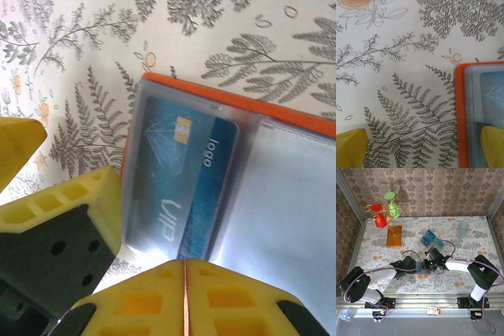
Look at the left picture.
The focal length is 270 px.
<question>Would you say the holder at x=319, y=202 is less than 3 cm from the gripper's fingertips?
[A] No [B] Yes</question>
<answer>[A]</answer>
